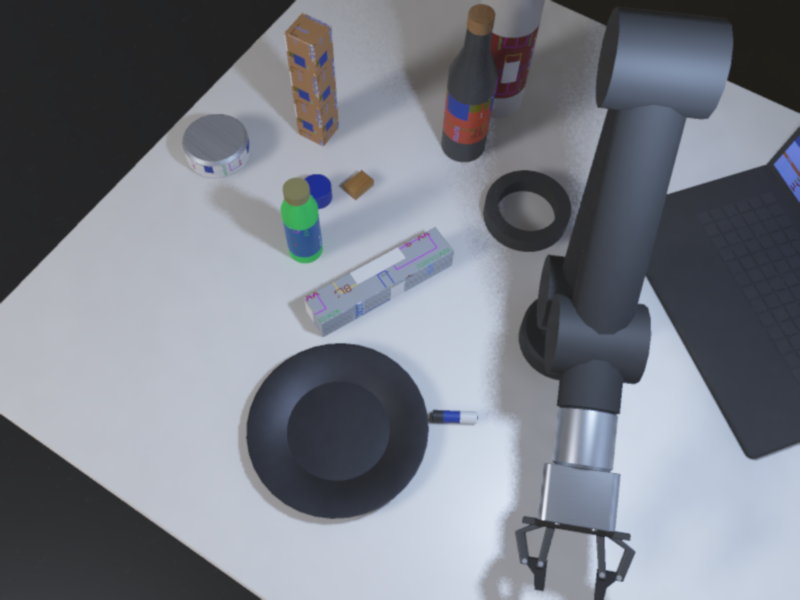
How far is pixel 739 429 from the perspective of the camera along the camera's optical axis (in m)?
0.91

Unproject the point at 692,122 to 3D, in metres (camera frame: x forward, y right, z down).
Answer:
(1.118, 0.407, -0.247)

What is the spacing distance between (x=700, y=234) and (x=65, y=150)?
1.79 meters

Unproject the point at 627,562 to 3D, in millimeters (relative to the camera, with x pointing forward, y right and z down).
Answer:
(732, 207, 239)

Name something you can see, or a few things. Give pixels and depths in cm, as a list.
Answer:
- bottle [301,221]: 92.0 cm
- cylinder [320,189]: 102.4 cm

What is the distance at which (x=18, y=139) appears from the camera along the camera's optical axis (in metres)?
2.22

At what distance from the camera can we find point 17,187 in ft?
7.05

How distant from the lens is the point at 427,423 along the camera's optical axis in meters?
0.90

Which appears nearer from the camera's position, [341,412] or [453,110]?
[341,412]

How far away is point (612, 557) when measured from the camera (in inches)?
33.52

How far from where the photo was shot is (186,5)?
8.080 feet

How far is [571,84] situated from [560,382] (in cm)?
53.8

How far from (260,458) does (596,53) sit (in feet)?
2.46

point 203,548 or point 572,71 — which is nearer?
point 203,548

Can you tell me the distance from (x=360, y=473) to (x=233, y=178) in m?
0.43

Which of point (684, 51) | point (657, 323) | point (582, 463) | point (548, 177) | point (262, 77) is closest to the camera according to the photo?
point (684, 51)

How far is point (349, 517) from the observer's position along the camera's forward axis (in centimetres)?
84.9

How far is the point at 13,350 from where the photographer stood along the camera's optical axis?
944 millimetres
